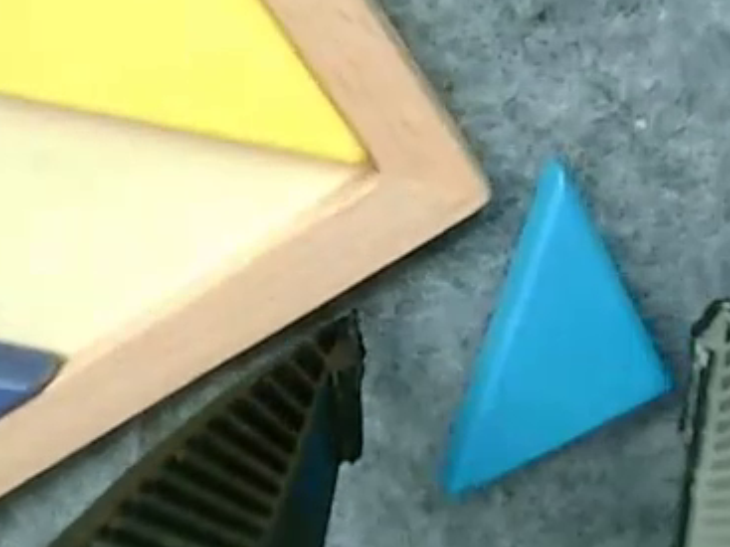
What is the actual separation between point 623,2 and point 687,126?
0.018m

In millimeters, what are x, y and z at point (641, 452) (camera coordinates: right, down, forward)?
(40, 26, 131)

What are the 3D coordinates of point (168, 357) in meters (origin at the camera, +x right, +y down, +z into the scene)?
(-0.025, 0.011, 0.119)

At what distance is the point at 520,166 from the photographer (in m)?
0.113

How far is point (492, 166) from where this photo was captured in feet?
0.372

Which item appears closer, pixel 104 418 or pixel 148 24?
pixel 148 24

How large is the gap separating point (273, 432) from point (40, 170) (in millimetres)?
44

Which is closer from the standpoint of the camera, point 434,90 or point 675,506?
point 434,90

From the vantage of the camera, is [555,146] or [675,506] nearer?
[555,146]

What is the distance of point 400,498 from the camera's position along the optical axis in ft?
0.448

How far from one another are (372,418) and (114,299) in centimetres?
4.0

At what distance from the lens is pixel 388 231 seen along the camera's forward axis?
0.109 metres

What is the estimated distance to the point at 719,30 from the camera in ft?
0.341

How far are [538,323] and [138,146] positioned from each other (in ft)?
0.182

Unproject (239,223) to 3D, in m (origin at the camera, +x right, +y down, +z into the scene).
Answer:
(-0.016, -0.006, 0.114)

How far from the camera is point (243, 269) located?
113mm

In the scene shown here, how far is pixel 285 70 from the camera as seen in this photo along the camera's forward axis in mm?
101

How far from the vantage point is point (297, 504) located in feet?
0.332

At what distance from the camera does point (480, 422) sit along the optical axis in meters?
0.124
